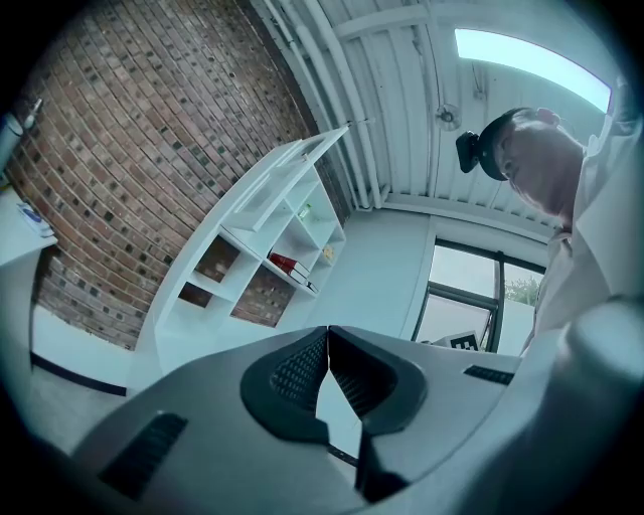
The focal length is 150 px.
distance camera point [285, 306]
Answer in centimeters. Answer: 140.8 centimeters
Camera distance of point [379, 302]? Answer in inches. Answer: 52.7 inches
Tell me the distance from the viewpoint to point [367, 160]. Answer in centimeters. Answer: 125.0 centimeters
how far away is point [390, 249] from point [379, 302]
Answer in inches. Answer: 23.4 inches
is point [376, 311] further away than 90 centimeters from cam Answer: yes
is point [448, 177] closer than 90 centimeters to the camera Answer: no
